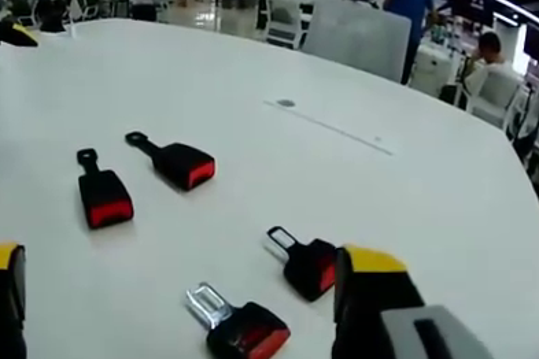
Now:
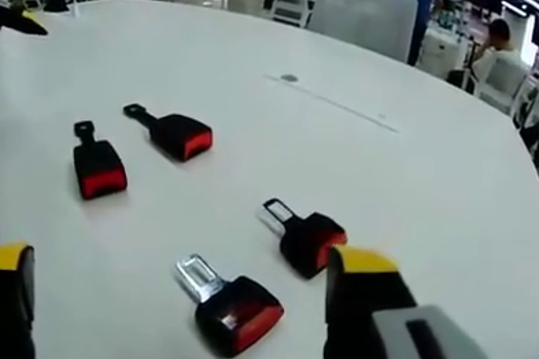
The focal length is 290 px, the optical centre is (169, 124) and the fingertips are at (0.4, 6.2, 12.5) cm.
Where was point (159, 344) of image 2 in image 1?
out of view
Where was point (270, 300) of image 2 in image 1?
[278, 324]
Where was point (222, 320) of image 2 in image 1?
[233, 344]
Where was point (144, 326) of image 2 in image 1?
[156, 352]
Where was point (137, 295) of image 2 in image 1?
[148, 322]
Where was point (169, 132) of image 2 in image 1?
[172, 161]
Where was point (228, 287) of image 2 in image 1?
[237, 312]
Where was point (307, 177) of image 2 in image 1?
[309, 201]
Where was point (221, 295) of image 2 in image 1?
[230, 320]
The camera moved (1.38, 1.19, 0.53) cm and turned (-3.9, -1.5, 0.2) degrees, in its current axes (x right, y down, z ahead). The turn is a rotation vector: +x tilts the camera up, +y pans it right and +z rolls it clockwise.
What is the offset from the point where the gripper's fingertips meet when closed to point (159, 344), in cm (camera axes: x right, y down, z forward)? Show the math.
Match in image 1: out of view, so can't triangulate
Depth: about 15.9 cm
Right of the camera: about -0.6 cm
Down from the camera: about 15.3 cm
From the fingertips = (right, down, depth) - fingertips = (-0.6, 15.3, 15.9) - (0.4, 6.2, 12.5) = (-1.0, 9.1, 3.4) cm
Between the fingers? no
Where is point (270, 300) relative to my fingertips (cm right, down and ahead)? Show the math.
Match in image 1: (278, 324)
Lens distortion: too large to triangulate
Depth: about 16.0 cm
Right of the camera: about 6.8 cm
Down from the camera: about 11.9 cm
From the fingertips = (right, down, depth) - fingertips = (6.8, 11.9, 16.0) - (0.4, 6.2, 12.5) = (6.4, 5.7, 3.5) cm
Between the fingers? no
